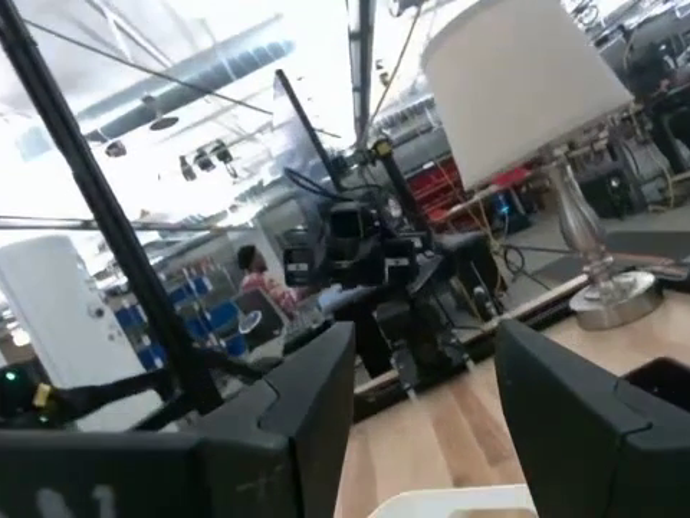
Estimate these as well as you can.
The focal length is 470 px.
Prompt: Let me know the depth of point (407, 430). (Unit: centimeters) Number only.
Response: 61.7

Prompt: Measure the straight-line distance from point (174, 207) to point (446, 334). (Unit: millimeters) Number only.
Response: 2184

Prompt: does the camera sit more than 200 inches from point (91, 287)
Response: no

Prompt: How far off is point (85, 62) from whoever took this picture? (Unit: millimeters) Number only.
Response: 2285

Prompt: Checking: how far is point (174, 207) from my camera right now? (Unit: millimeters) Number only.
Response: 2610

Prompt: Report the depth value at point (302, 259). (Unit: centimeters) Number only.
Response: 65.0

